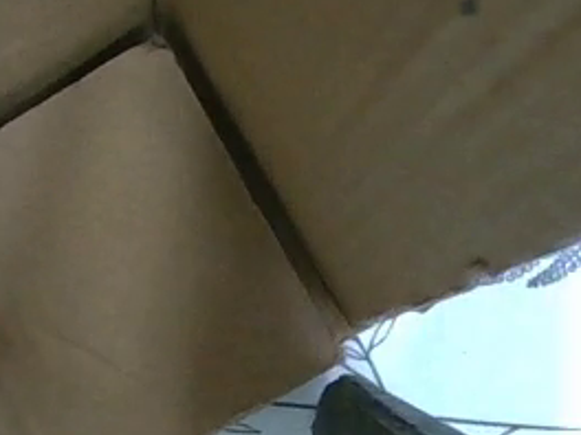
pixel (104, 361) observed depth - 0.143 metres.
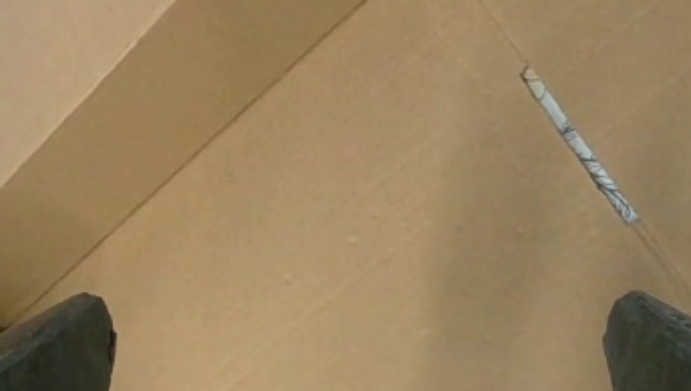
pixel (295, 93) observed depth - 0.323 metres.
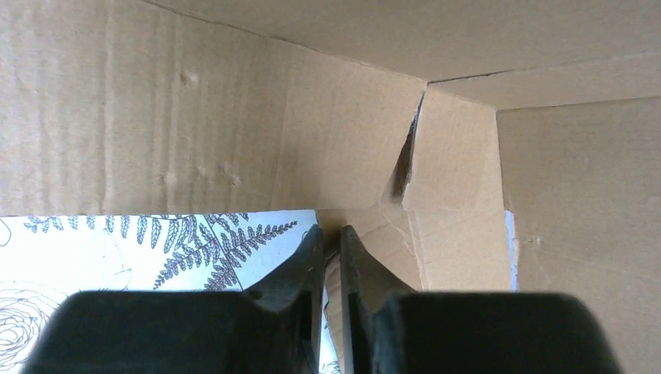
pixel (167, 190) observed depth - 0.097 metres.
